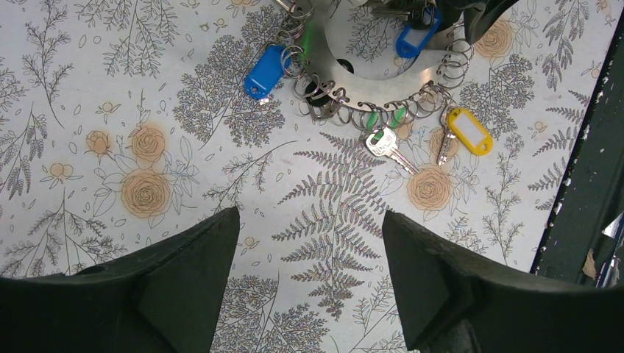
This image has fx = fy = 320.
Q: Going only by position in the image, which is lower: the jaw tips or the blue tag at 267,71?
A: the jaw tips
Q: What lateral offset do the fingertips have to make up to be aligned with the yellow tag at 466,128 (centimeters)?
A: right by 13.5 centimeters
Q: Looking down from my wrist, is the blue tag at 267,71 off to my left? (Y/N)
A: Y
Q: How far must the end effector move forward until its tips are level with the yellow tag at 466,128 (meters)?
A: 0.128 meters
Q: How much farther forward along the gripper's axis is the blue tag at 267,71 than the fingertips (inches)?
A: 5.9 inches
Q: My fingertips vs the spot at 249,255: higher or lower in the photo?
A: higher
